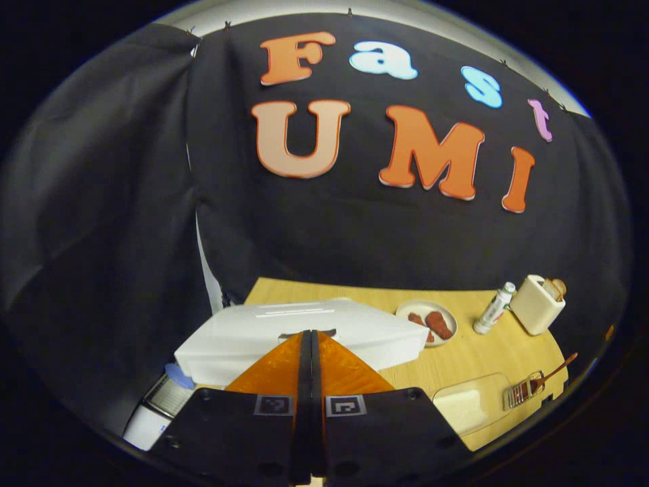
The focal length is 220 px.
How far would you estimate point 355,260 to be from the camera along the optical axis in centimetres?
75.3

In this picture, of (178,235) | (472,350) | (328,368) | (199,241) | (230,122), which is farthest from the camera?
(199,241)

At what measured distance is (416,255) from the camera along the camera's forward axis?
0.713 metres

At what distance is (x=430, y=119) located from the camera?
19.42 inches

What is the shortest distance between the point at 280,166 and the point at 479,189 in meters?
0.664

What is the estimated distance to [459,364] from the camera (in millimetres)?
411

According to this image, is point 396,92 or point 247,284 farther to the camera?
point 247,284

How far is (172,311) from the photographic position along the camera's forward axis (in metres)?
0.646

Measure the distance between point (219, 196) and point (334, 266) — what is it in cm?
51.7

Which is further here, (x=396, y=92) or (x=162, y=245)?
(x=162, y=245)

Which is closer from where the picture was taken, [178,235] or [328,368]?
[328,368]

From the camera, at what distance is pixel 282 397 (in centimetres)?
6.7

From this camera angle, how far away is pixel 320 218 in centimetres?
69.5

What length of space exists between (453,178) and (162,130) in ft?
3.095

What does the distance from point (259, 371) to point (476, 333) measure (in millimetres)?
713

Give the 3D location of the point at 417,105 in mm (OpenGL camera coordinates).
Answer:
(287, 467, -478)

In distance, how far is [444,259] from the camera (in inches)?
27.87

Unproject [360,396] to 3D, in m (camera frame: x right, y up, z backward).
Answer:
(0.016, -0.072, -0.068)

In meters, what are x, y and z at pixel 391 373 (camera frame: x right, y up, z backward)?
(0.166, -0.351, -0.413)

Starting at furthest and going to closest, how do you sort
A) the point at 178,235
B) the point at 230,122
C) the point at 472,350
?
the point at 178,235 → the point at 230,122 → the point at 472,350

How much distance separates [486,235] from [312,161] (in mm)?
678

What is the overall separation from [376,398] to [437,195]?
681 mm

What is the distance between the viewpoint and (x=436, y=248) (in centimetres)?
69.3
